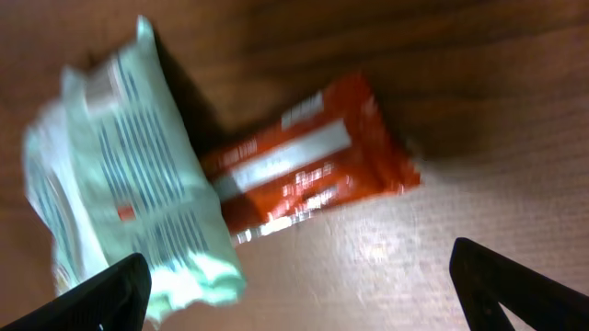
Which is the more faraway one, the point at column 65, row 52 or the point at column 197, row 164?
A) the point at column 65, row 52 B) the point at column 197, row 164
=> A)
Which is the more faraway one, the point at column 115, row 191 or the point at column 373, row 258?
A) the point at column 115, row 191 B) the point at column 373, row 258
=> B)
So how far away from us is the point at column 248, row 222 in this picture?
A) 0.07 m B) 0.13 m C) 0.23 m D) 0.42 m
=> B)
The point at column 556, row 37: more than 0.04 m from the lens or not?
A) No B) Yes
=> B)
I'm wondering how far the point at column 115, row 191 is from the point at column 102, row 144. A rough figure will do.
=> 0.02 m
